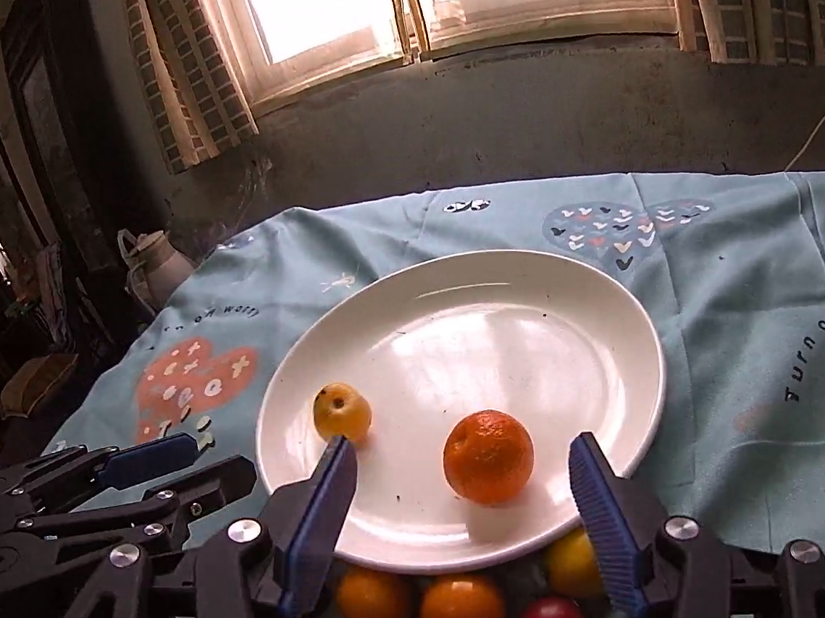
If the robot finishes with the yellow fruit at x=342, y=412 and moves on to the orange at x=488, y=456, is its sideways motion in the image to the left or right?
right
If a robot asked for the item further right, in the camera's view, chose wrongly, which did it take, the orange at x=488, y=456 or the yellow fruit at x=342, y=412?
the yellow fruit
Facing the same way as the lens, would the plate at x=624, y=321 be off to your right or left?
right
